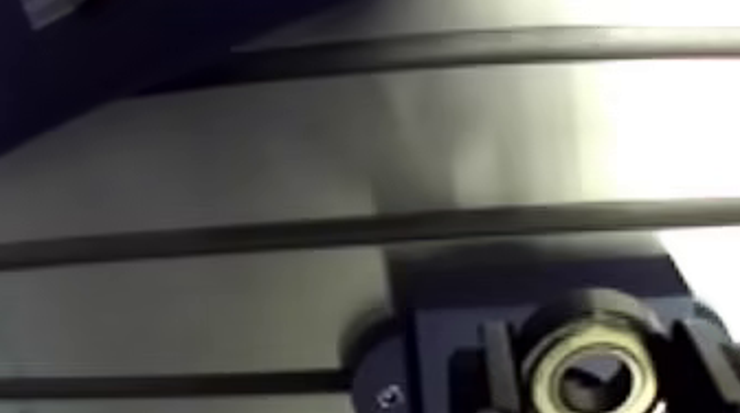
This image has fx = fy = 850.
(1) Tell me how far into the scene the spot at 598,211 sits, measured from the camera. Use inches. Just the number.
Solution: 9.3
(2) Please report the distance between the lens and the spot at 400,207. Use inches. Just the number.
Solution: 9.2
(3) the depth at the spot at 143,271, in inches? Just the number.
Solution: 9.8
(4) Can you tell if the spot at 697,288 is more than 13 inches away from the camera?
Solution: no
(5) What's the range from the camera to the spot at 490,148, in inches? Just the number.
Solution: 8.9
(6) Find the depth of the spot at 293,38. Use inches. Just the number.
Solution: 8.6
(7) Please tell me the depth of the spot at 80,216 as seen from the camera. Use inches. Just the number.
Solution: 9.6
